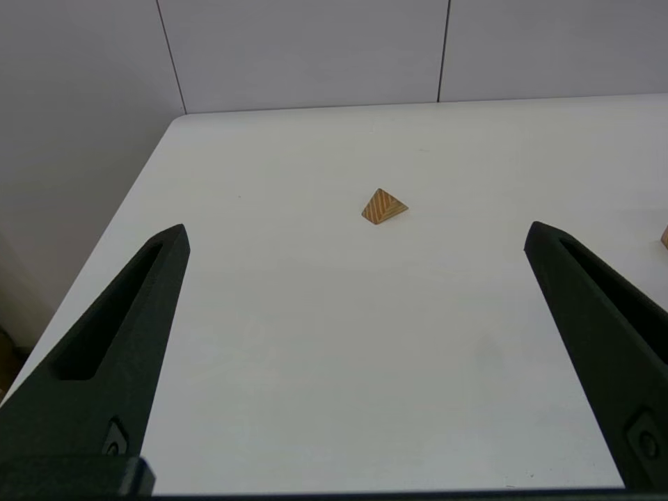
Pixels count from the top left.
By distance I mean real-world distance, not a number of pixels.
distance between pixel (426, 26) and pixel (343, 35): 11.7 cm
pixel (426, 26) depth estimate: 63.1 cm
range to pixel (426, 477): 27.2 cm
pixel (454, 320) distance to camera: 36.6 cm
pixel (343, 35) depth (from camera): 63.9 cm
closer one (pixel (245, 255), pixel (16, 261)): Pixel (245, 255)
